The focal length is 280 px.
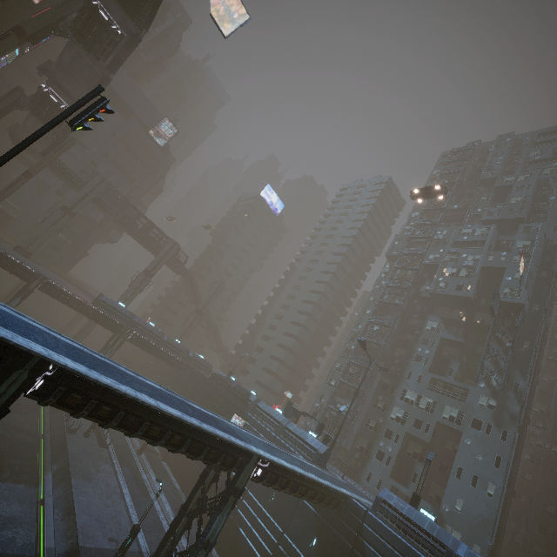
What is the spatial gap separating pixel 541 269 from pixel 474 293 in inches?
374

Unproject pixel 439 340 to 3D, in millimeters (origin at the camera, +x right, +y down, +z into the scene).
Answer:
(24872, 9587, 42906)

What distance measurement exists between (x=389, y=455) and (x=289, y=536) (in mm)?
17933

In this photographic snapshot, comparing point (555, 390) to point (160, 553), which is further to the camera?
point (555, 390)

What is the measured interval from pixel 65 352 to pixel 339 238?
6872 centimetres

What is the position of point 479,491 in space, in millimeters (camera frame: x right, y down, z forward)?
(21868, 23196, 30359)

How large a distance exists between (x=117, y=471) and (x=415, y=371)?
40640 mm

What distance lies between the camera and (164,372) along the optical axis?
5547cm

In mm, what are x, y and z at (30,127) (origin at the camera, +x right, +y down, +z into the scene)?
(-37229, -22704, 41875)

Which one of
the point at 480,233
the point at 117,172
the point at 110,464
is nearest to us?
the point at 110,464

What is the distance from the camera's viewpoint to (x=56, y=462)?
27188 millimetres

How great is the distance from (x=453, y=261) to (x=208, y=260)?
5925 cm

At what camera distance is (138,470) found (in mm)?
33469

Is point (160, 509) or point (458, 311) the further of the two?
point (458, 311)

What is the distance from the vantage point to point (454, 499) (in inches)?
1223

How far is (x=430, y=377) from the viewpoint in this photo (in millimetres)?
40312

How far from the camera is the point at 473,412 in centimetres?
3494

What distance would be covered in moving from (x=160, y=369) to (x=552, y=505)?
69.4 meters

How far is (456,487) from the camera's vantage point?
3155 centimetres

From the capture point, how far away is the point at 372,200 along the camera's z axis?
3007 inches

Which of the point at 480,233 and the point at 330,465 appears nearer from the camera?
the point at 330,465

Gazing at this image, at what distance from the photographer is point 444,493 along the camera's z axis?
35.2 m

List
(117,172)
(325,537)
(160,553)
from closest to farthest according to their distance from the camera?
1. (160,553)
2. (325,537)
3. (117,172)
